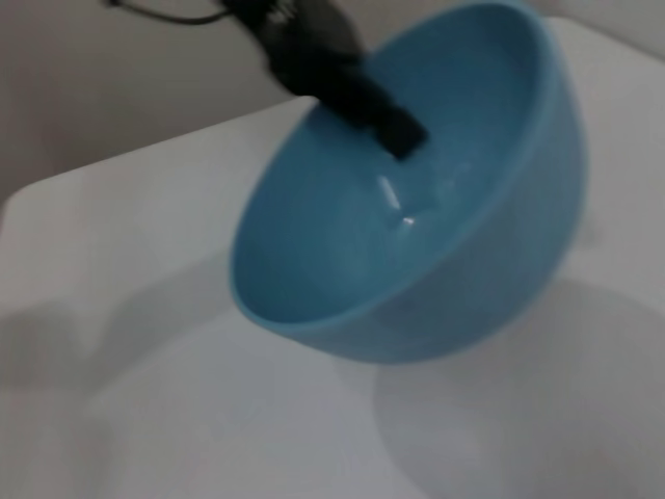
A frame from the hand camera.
Q1. Work out how far the spot at pixel column 272, row 395 is from the spot at pixel column 508, row 337.
[A] 27.6 centimeters
[B] 14.7 centimeters
[C] 97.5 centimeters
[D] 51.9 centimeters
A1. [B] 14.7 centimeters

Q2. Distance from camera to the spot at pixel column 483, row 352: does it exceed 20 centimeters?
[A] Yes
[B] No
A2. [A] Yes

Q3. Any idea how far the spot at pixel column 483, row 352 is from the spot at pixel column 561, row 279?
[A] 3.6 centimeters
[B] 7.3 centimeters
A3. [B] 7.3 centimeters

Q4. How far would I have to move to get from the spot at pixel column 243, row 401 to the spot at pixel column 615, row 224 in a straight line?
[A] 78.8 centimeters
[B] 46.0 centimeters
[C] 26.8 centimeters
A4. [C] 26.8 centimeters

